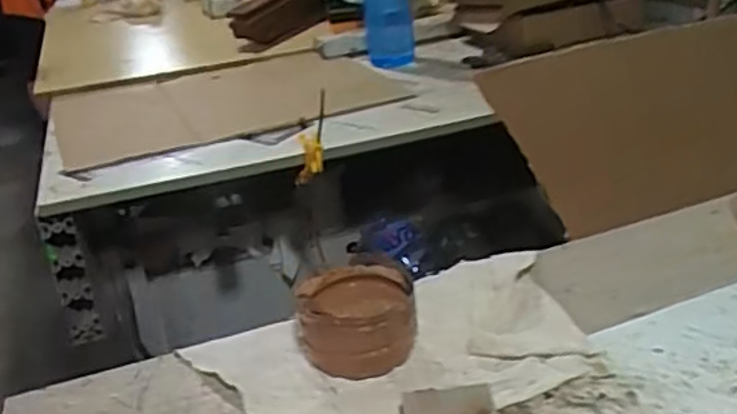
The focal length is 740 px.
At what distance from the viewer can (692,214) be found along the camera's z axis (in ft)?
2.835

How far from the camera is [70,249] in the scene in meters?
1.248

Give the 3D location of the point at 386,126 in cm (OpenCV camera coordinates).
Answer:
(3.3, -14.9, 135.9)

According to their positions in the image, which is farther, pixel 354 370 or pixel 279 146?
pixel 279 146

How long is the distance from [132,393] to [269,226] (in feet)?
3.341

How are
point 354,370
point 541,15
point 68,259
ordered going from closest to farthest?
point 354,370 < point 68,259 < point 541,15

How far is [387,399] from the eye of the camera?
0.612 metres

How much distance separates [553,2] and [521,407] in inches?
46.93

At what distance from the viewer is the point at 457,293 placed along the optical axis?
0.775 meters

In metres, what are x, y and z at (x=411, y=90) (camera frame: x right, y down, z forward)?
(0.091, -0.244, 1.541)

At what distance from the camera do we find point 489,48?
1.706 m

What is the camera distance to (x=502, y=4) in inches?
61.80

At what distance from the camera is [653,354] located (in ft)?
2.121

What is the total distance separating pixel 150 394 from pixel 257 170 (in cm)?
65.0

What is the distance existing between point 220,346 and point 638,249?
455 millimetres

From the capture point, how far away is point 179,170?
1.287 meters

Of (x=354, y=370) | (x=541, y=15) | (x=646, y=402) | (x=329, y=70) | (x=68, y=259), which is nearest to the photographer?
(x=646, y=402)

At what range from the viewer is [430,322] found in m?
0.726

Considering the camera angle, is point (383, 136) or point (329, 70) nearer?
point (383, 136)

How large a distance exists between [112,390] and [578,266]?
0.479 m

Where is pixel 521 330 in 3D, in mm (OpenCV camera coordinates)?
(139, 112, 677)

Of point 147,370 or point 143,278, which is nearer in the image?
point 147,370

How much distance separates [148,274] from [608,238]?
115.0 centimetres
